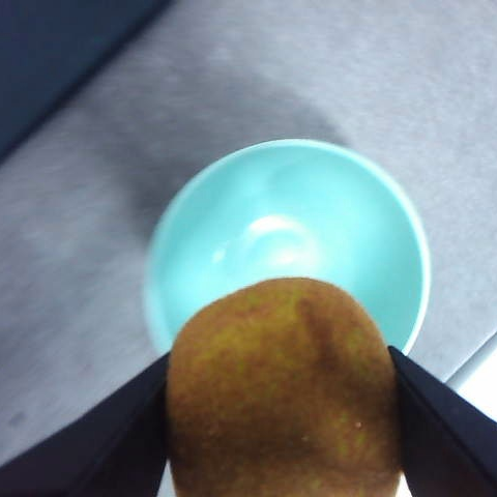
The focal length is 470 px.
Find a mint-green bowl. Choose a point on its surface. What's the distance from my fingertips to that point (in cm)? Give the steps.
Where the fingertips would meet: pixel (288, 362), depth ≈ 12.3 cm
Mint-green bowl: pixel (282, 207), depth ≈ 24.3 cm
Forward = object depth - fingertip depth = 24.3 - 12.3 = 12.0 cm
Right of the fingertips ≈ -0.2 cm
Down from the fingertips ≈ -5.1 cm
Distance = √(forward² + right² + down²) = √(12.0² + (-0.2)² + (-5.1)²) = 13.0 cm
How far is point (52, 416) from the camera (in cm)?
25.3
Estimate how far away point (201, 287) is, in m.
0.238
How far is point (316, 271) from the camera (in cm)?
25.5
